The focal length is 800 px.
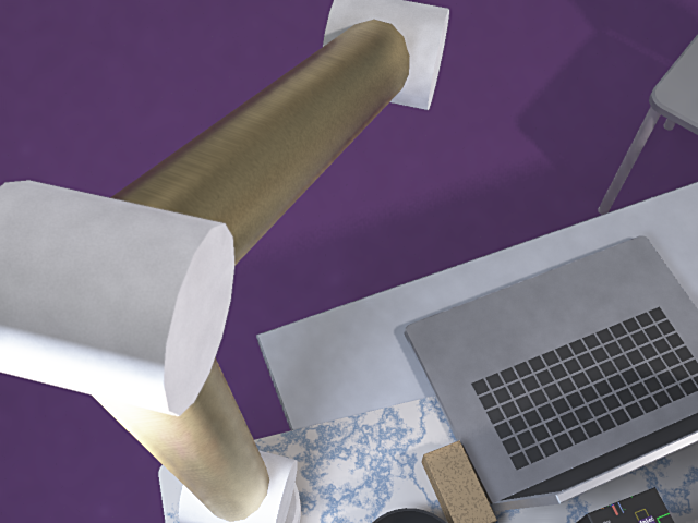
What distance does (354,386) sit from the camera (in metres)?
0.959

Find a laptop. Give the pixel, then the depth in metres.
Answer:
(567, 375), 0.953 metres

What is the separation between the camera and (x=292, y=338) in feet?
3.245

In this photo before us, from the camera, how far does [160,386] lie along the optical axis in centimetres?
32.0

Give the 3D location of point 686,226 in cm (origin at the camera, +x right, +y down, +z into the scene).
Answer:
(45.3, -4.8, 107.7)

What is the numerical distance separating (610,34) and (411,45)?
2.101 metres

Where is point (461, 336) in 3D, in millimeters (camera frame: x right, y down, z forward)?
(137, 91, 977)

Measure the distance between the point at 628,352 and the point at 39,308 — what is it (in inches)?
31.60

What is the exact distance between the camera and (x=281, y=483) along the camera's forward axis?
29.93 inches

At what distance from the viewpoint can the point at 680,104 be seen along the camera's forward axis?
179.3 cm

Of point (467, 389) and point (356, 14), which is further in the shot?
point (467, 389)

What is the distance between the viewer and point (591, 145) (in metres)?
2.311

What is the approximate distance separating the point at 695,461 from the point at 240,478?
56.5cm

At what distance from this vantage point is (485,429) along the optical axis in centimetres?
91.9

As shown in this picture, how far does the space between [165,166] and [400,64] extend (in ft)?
0.937

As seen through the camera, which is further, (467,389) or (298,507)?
(467,389)

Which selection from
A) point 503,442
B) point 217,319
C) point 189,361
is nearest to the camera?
point 189,361

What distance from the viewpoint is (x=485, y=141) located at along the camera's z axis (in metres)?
2.315
